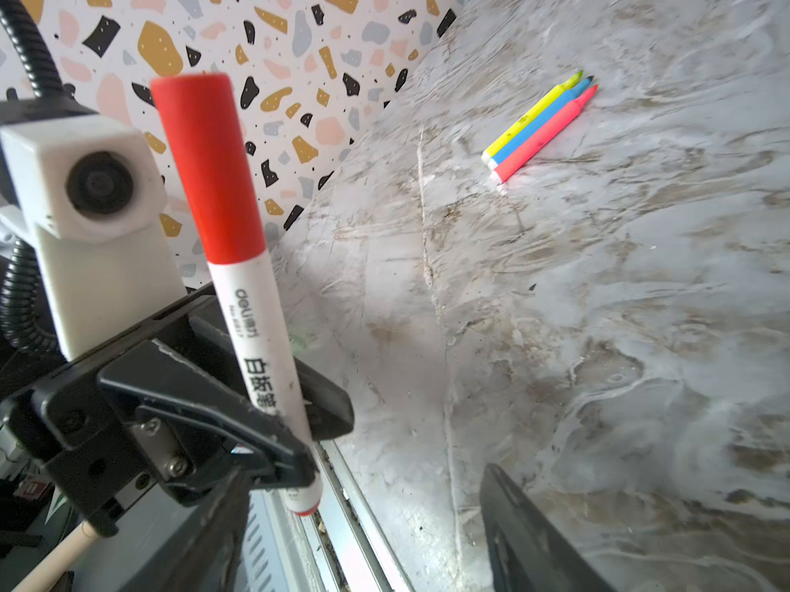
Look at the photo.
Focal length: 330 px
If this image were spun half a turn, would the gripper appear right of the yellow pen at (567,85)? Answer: yes
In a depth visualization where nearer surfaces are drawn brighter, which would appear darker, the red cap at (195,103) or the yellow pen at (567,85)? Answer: the yellow pen
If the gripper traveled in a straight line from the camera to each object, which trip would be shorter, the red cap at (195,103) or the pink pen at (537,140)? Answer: the red cap
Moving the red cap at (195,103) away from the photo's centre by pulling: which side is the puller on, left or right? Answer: left
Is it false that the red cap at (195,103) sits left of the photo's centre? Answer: no
